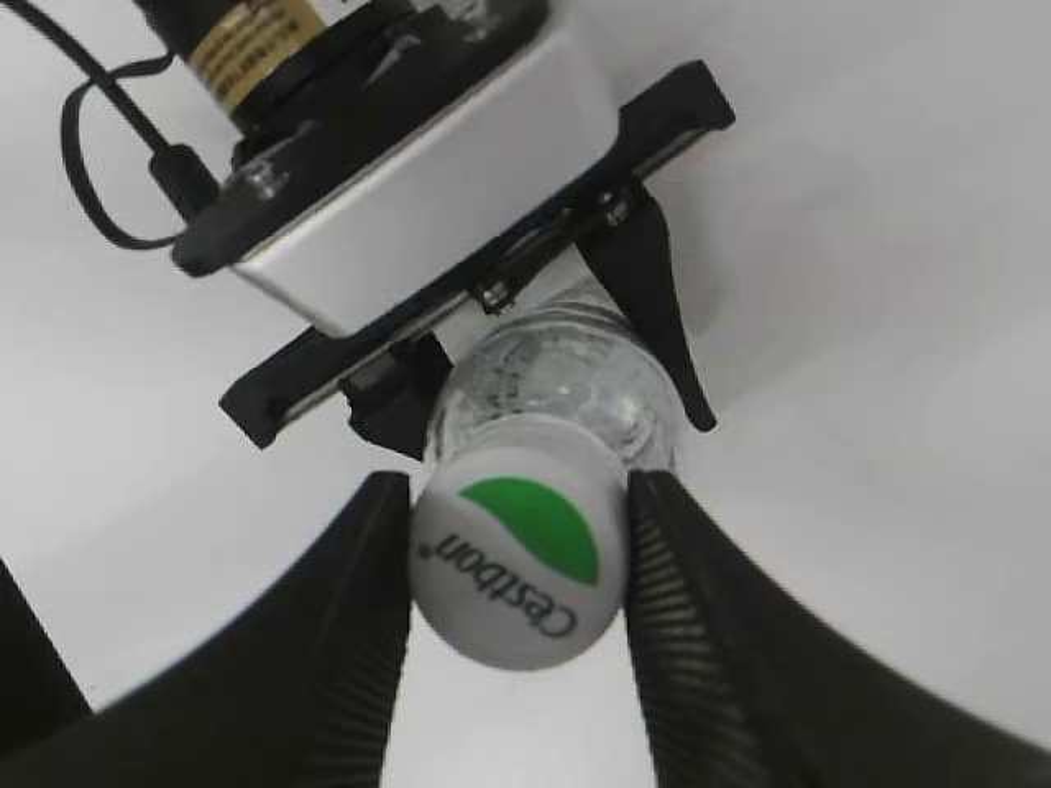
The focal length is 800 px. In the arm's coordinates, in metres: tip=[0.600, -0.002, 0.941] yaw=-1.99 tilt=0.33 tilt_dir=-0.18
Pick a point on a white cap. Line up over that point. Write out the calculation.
White cap: at (518, 567)
Spot straight below the gripper: (521, 533)
Error right in the picture: about -0.001 m
Error up in the picture: about -0.001 m
Picture right, in the arm's axes = (cos(yaw), sin(yaw)) = (cos(-1.99), sin(-1.99)) = (-0.407, -0.913)
Picture up, in the arm's axes = (-sin(yaw), cos(yaw)) = (0.913, -0.407)
Move = error right * picture right + error up * picture up = -0.001 * (-0.407, -0.913) + (-0.001) * (0.913, -0.407) = (-0.001, 0.001) m
Goal = tip + move = (0.600, -0.002) + (-0.001, 0.001) = (0.599, -0.001) m
Length of the move = sqrt((-0.001)^2 + 0.001^2) = 0.001 m
Lined up before moving (within 0.02 m)? 0.001 < 0.02, so yes
